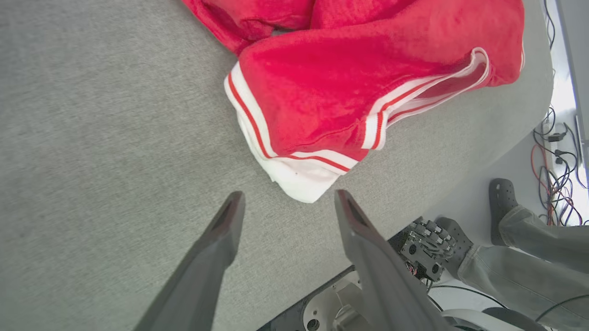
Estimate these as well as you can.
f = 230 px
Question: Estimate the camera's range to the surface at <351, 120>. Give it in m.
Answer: 0.148 m

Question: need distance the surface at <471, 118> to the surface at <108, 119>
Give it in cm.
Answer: 36.3 cm

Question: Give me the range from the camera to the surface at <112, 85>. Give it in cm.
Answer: 13.9 cm

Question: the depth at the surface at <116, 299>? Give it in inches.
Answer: 6.0 in

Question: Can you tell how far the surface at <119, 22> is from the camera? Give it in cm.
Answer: 13.8 cm

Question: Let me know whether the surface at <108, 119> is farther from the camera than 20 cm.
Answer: no

